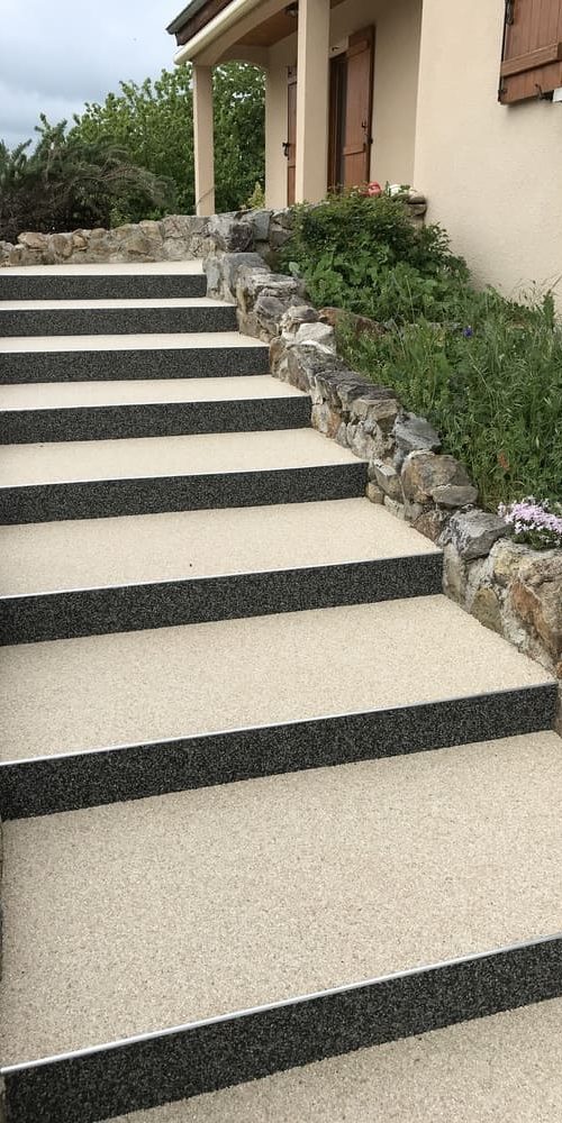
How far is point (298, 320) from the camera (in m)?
4.467
